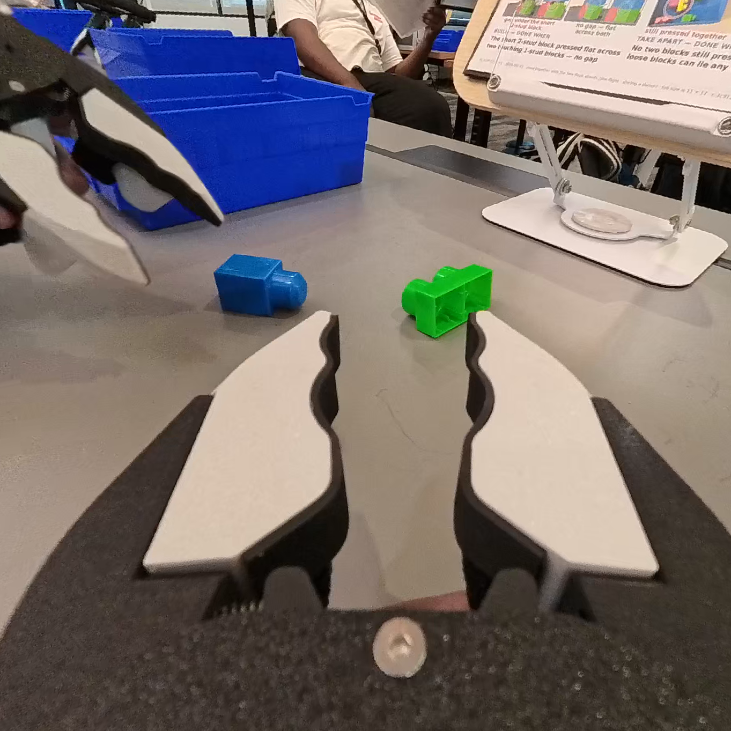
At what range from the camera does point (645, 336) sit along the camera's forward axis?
299mm

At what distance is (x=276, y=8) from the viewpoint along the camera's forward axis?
1505mm

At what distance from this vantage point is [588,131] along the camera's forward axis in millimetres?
335

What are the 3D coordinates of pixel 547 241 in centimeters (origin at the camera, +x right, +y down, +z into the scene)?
(18.8, -12.7, 41.7)

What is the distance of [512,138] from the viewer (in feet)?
12.042

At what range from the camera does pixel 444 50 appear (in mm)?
2392

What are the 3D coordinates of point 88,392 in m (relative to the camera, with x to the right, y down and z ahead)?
(-0.155, 0.014, 0.264)

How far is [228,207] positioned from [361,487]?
1.209ft

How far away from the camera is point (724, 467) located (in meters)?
0.212

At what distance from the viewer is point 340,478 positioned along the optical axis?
0.076 metres

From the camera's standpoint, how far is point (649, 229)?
1.412ft

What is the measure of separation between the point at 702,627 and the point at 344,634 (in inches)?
1.78

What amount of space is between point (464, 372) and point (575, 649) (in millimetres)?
230

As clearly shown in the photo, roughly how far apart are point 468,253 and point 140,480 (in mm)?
375

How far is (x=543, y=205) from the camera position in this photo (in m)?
0.494

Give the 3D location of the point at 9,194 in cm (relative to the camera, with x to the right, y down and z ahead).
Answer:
(-15.8, -7.8, 20.8)
